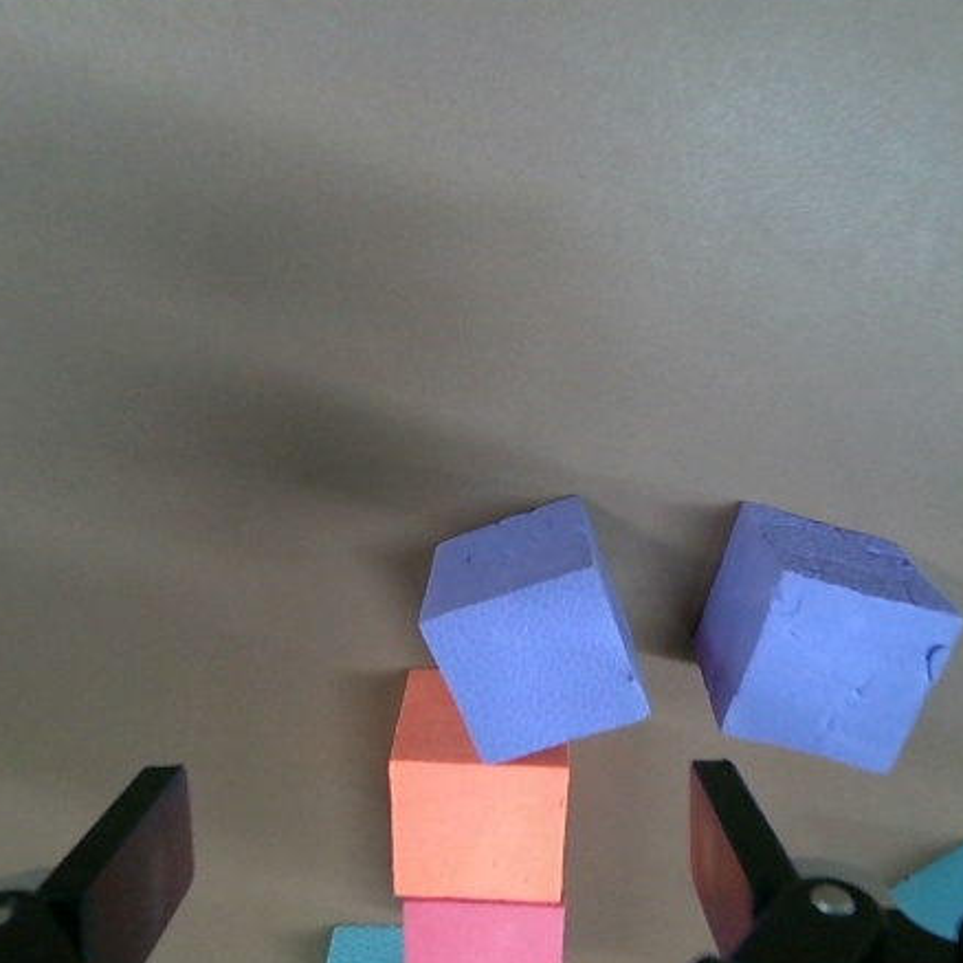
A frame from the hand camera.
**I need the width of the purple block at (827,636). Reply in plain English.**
Width-wise, the purple block at (827,636) comes in at 7.7 cm.

